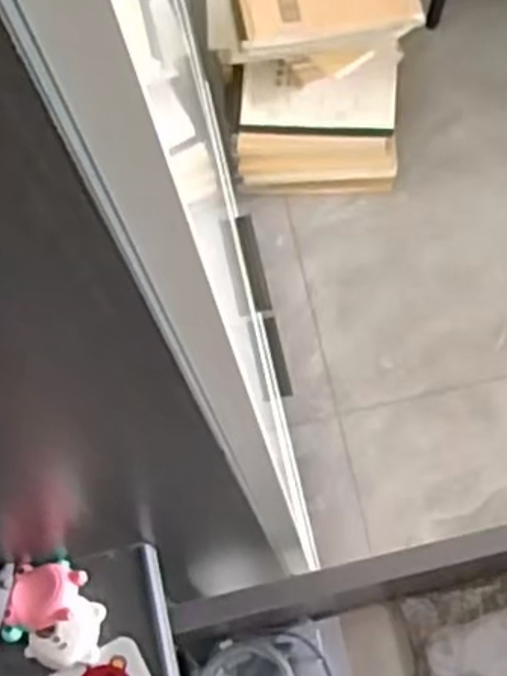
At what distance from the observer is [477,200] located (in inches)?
53.47

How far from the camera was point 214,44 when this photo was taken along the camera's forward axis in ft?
4.568

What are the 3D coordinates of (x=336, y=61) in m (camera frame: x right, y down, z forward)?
(0.124, -0.385, 1.319)

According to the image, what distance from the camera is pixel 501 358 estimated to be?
125.8cm

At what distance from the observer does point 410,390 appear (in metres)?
1.252

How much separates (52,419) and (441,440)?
80.1cm

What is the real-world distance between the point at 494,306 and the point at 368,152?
0.295 meters

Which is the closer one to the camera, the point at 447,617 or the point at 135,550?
the point at 135,550

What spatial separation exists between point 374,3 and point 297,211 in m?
0.298

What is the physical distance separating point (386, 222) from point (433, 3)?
0.344 metres

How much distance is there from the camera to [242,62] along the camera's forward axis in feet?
4.394

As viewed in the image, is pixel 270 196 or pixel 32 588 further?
pixel 270 196

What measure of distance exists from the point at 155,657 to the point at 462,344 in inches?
35.40

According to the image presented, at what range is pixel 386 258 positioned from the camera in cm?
134.5

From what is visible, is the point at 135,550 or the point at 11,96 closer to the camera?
the point at 11,96

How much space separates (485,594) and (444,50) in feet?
3.439

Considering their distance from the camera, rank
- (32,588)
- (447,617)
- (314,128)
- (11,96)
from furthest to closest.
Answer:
(314,128) > (447,617) > (32,588) > (11,96)

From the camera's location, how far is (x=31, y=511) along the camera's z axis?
47.8 cm

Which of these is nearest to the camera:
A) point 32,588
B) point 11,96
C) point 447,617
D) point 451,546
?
point 11,96

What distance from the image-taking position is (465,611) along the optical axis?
568 mm

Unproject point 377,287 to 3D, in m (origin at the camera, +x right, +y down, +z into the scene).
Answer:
(0.189, -0.073, 1.331)

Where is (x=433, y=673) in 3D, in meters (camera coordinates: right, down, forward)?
(0.119, 0.222, 0.547)

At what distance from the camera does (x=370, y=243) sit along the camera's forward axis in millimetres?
1353
